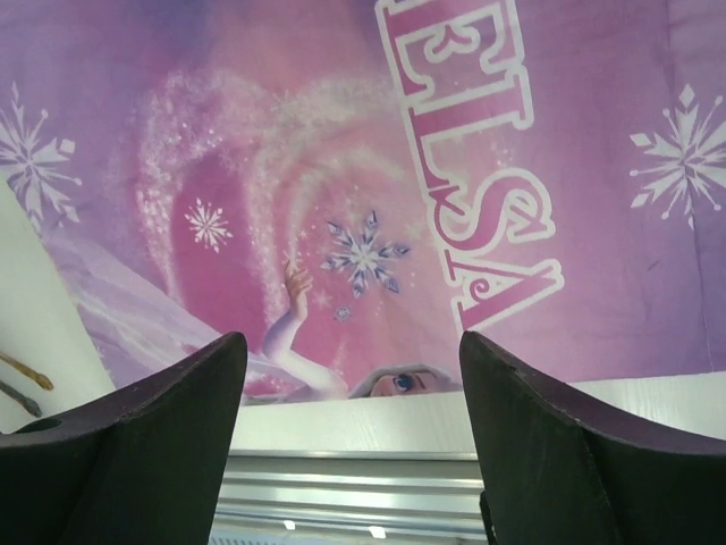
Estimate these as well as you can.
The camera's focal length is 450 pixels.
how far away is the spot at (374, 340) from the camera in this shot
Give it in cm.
35.7 cm
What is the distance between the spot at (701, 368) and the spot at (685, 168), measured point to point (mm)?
133 mm
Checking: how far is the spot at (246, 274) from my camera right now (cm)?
36.8 cm
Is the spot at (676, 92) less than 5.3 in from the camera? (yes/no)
No
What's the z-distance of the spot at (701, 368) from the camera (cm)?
28.8 cm
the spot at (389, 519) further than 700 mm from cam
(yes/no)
No
